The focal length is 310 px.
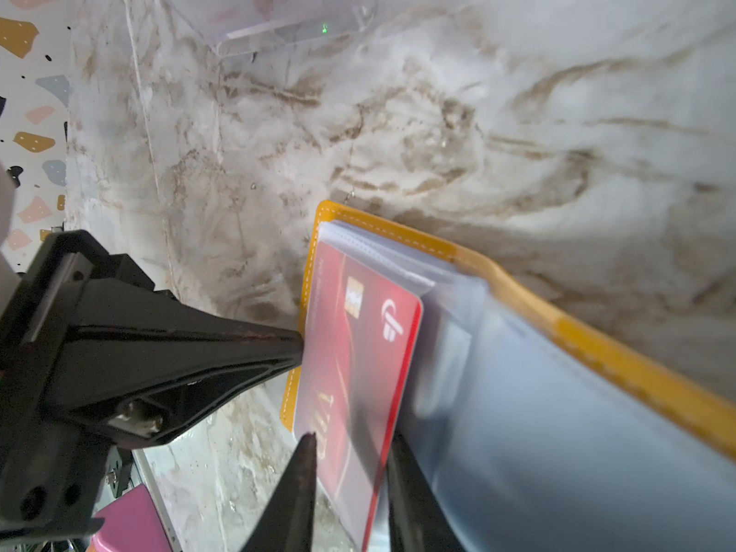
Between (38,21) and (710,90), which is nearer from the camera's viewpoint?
(710,90)

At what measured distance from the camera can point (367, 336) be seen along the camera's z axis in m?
0.092

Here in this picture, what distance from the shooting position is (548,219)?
8.3 centimetres

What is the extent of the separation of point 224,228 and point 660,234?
0.180m

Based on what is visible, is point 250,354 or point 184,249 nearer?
point 250,354

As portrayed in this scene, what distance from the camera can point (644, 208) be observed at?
7.2cm

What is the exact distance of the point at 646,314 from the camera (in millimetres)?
74

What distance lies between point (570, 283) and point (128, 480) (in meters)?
0.434

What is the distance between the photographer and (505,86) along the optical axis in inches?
3.39

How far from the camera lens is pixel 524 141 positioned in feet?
0.278

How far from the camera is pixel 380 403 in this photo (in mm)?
89

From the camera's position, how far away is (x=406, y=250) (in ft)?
0.316

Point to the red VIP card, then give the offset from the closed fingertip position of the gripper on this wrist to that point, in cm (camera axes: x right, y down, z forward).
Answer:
(347, 364), offset (-0.1, -2.3, 0.6)

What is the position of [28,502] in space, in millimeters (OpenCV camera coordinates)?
(-98, 61, 84)

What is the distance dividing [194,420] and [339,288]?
0.094m

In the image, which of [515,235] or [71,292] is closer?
[515,235]

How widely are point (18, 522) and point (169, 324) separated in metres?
0.059

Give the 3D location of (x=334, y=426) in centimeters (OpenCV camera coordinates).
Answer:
(-1.2, 4.9, 10.9)
